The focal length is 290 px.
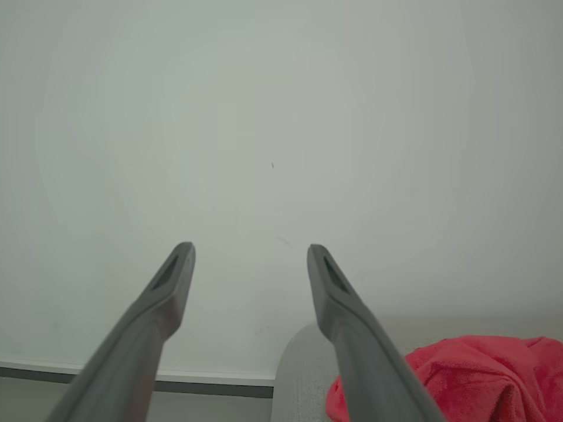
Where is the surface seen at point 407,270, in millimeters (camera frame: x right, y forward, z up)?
(261, 614, -126)

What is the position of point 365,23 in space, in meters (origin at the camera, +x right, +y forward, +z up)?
(0.138, 0.509, 0.313)

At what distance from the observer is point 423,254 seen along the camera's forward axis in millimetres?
604

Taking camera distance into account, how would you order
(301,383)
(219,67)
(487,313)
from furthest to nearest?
(487,313) > (219,67) > (301,383)

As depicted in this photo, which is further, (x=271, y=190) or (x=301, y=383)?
(x=271, y=190)

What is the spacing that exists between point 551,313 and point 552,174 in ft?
0.987

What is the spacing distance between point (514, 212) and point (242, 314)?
59.6cm

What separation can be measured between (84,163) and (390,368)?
0.701 meters

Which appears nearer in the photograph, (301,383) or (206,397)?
(301,383)

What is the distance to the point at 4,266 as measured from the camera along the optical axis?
64.8 cm

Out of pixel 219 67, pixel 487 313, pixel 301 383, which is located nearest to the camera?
pixel 301 383

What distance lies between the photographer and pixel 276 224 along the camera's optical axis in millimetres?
600

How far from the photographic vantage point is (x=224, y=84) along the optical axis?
53.9cm

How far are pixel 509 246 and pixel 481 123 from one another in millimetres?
250

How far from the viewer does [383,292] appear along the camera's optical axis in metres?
0.629

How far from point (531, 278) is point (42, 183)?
1075 millimetres

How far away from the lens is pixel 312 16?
50.9 centimetres

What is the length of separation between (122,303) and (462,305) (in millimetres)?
793

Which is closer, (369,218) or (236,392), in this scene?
(369,218)

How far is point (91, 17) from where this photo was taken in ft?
1.685

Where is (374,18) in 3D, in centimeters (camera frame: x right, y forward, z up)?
(15.2, 50.6, 32.0)

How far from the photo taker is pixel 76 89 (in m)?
0.546

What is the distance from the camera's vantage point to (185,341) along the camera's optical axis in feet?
2.240
